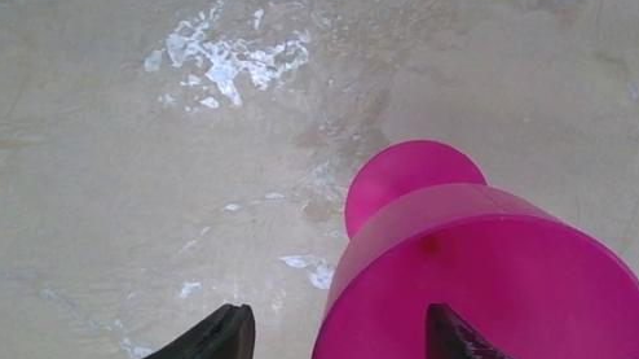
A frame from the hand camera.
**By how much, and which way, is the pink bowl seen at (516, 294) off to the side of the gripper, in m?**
right by 0.051

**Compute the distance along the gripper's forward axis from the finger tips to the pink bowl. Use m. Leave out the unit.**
0.012

